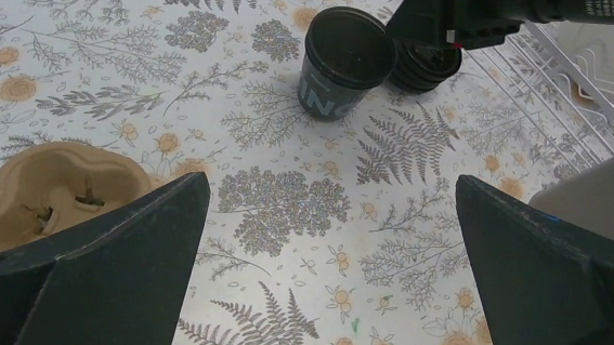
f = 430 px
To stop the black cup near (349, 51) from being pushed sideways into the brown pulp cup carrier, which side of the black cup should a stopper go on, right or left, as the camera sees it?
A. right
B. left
B
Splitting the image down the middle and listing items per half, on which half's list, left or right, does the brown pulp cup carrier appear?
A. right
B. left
B
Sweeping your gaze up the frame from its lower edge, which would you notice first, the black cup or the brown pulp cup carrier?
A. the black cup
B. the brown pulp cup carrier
B
